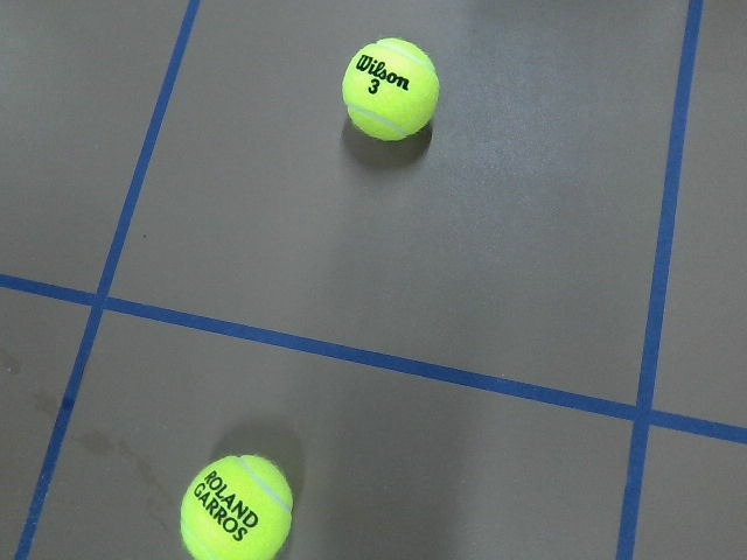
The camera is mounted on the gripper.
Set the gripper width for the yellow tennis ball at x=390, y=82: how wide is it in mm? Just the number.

66

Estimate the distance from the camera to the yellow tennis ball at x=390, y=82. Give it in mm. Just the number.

361

